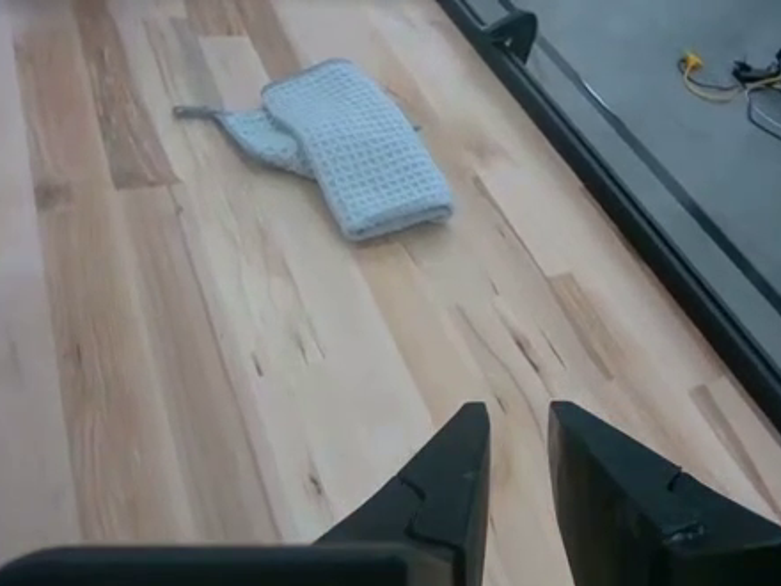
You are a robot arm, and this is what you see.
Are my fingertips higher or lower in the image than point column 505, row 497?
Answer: Higher
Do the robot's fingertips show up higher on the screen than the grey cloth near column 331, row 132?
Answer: No
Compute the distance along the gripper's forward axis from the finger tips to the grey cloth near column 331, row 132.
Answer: 13.4 inches
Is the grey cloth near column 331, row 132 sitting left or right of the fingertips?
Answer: Left
